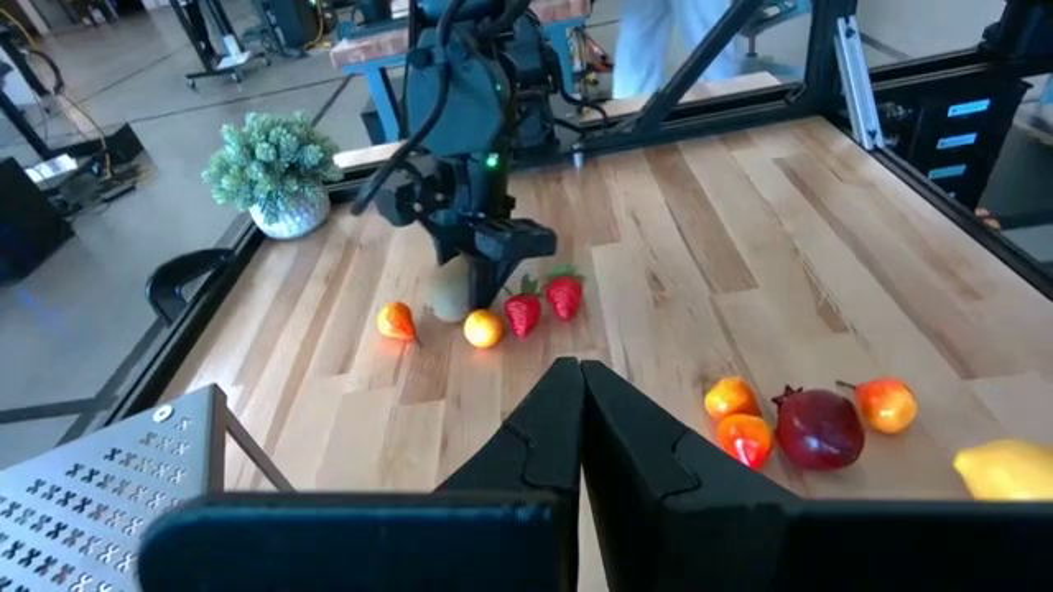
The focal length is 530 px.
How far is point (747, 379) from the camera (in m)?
0.378
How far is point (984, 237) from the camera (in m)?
0.441
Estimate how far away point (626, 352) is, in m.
0.420
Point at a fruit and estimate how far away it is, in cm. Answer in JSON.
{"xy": [820, 436], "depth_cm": 29.7}
